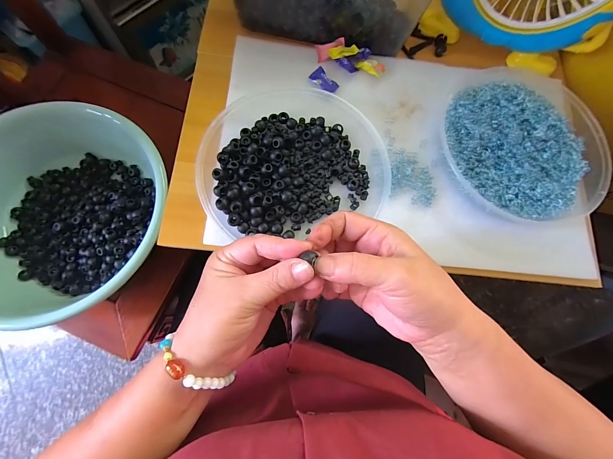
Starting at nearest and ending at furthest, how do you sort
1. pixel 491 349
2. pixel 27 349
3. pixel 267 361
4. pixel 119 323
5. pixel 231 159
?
pixel 491 349 → pixel 267 361 → pixel 231 159 → pixel 119 323 → pixel 27 349

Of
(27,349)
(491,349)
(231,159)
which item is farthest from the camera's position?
(27,349)

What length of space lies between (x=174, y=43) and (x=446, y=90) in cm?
97.3

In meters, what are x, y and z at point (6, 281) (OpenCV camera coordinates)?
(-0.432, 0.075, 0.400)

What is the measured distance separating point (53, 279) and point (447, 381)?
527 mm

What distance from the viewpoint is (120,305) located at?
0.426 meters

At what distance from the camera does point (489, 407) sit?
220 mm

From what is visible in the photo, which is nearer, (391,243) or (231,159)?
(391,243)

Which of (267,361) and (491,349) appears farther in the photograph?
(267,361)

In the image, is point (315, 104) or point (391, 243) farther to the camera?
point (315, 104)

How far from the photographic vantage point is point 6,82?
52.4 centimetres

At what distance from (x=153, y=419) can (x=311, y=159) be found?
12.26 inches

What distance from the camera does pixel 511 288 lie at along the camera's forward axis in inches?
37.19

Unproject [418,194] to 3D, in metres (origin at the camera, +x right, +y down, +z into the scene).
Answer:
(0.154, -0.048, 0.382)

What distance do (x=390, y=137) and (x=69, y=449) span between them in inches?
18.15

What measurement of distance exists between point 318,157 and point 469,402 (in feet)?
1.018

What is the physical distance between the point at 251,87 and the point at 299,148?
5.15 inches

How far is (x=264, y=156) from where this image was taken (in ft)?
1.198

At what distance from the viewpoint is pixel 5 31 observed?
888mm

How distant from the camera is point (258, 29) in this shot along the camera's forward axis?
1.502 feet

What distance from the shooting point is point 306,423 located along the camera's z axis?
0.650 ft

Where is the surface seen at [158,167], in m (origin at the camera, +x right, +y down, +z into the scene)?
(-0.208, -0.087, 0.391)

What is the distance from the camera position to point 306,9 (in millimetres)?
407
